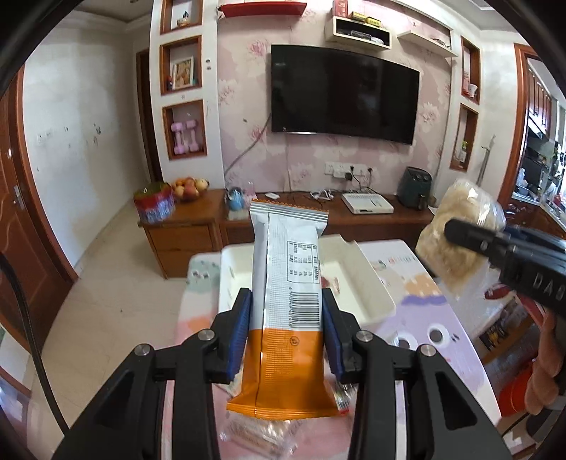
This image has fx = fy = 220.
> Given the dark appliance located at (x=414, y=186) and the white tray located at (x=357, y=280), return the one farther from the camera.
dark appliance
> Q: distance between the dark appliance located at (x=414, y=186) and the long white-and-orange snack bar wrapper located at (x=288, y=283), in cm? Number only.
164.4
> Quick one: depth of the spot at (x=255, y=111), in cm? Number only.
123.7
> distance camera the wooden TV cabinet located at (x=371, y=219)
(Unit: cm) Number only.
132.2
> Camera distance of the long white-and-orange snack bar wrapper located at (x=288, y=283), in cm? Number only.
10.1
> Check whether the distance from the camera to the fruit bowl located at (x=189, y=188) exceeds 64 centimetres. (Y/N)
Y
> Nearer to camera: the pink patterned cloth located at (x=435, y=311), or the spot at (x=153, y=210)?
pink patterned cloth located at (x=435, y=311)
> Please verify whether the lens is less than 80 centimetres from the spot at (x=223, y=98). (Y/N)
N
